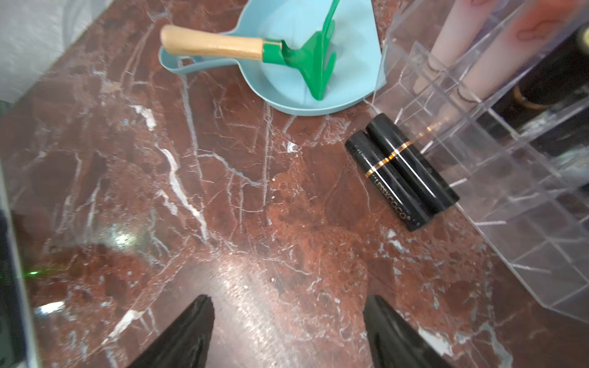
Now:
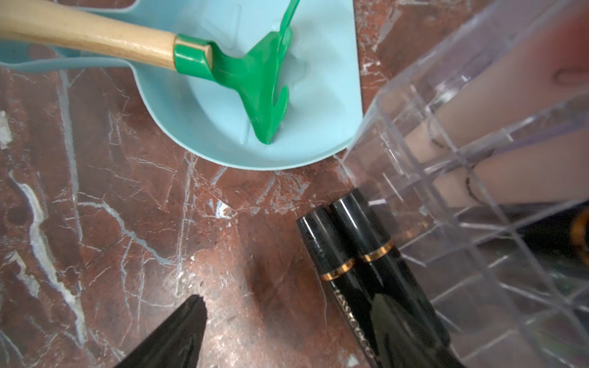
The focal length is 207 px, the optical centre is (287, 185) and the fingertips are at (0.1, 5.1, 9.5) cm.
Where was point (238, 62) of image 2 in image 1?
[297, 52]
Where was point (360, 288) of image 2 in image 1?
[391, 175]
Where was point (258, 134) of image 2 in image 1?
[313, 94]
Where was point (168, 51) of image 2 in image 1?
[259, 48]
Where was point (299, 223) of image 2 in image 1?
[346, 144]
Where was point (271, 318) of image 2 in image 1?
[330, 211]
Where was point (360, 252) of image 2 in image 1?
[389, 152]
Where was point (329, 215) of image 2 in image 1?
[366, 134]
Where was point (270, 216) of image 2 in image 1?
[324, 146]
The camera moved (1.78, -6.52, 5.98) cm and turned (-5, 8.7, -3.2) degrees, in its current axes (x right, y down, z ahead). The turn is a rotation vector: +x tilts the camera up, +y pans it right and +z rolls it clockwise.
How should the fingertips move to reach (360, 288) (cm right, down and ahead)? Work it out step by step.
Match in image 1: (391, 175)
Lens distortion: small
With the camera's turn undone = (391, 175) rotated by (5, -8.7, 3.2) degrees = (356, 163)
Disparity in y = 163 - 288 = -125 px
Pixels from centre = 163 - 185 = -22 px
Depth = (focal length * move down - pixels from centre * move ahead) / disparity = (207 * (-6.52) - (-22) * 5.98) / (-125) = (-1349.64 - (-131.56)) / (-125) = -1218.08 / (-125) = 9.7 cm
Right of the camera ~ 3.4 cm
Down from the camera ~ 4.5 cm
From the fingertips = (right, down, depth) - fingertips = (3.4, 4.5, 9.7) - (0.1, 5.1, 9.5) = (3.3, -0.6, 0.2) cm
Between the fingers? maybe
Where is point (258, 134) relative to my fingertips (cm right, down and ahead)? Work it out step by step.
Match in image 1: (313, 94)
Lens distortion: small, but non-square pixels can throw off triangulation
Depth ~ 12.5 cm
Right of the camera ~ -1.8 cm
Down from the camera ~ -2.8 cm
From the fingertips = (right, down, depth) - fingertips = (-1.8, -2.8, 12.5) - (0.1, 5.1, 9.5) = (-1.9, -7.9, 3.0) cm
Between the fingers? no
